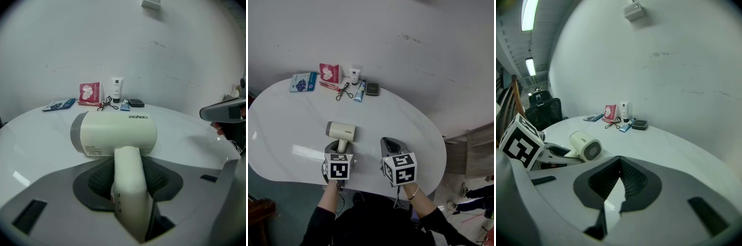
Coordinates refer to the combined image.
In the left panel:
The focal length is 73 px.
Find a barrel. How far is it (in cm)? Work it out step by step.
Location: (116, 134)
Endpoints: (113, 112), (114, 151)
Span in the image = √((114 - 113)² + (151 - 112)²) = 39 px
Actual span ≈ 5.4 cm
Depth = focal length · actual span / span in the image = 73 · 5.4 / 39 = 10.1 cm
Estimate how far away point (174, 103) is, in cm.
40.7
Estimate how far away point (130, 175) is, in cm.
6.8
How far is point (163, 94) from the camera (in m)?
0.37
